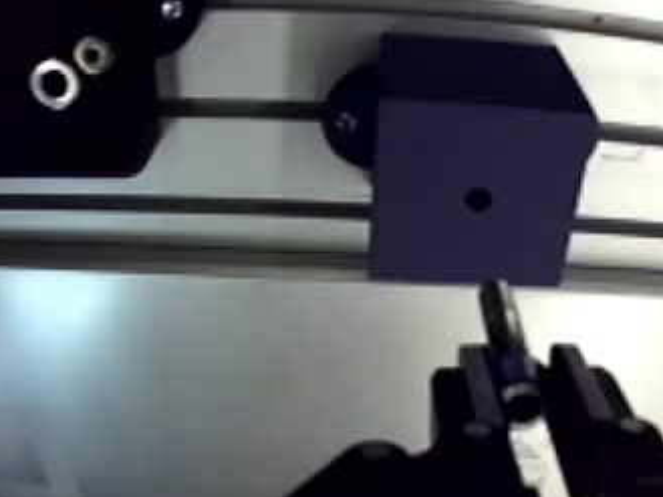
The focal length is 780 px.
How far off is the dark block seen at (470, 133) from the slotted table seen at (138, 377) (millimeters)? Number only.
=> 245
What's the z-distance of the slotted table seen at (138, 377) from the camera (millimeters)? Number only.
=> 414
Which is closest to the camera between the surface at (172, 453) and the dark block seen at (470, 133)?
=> dark block seen at (470, 133)
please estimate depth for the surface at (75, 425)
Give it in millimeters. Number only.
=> 439
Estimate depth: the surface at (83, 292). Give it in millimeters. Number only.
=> 381
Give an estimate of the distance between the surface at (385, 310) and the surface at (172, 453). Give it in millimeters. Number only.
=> 169
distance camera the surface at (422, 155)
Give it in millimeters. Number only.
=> 263
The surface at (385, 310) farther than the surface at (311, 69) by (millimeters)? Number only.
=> 59
